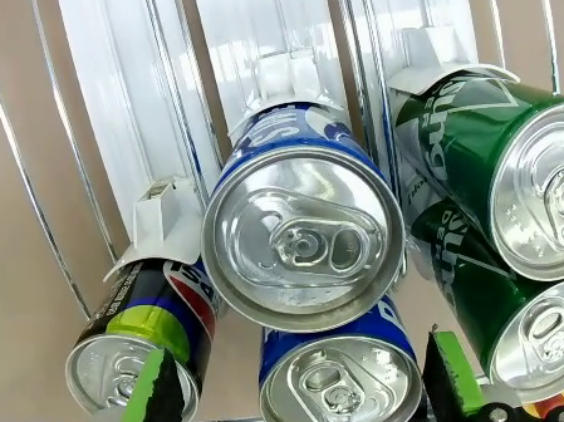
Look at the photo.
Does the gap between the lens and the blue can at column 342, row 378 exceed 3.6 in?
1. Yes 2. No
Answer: 1. Yes
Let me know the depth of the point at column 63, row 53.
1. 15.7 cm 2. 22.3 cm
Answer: 2. 22.3 cm
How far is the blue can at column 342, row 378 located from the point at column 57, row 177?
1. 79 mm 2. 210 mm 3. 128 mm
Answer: 2. 210 mm
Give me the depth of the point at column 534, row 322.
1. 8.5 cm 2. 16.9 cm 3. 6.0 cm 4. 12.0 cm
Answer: 4. 12.0 cm
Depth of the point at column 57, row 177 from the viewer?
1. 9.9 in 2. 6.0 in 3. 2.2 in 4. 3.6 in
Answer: 1. 9.9 in
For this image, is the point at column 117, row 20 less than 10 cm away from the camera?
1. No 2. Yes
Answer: 1. No
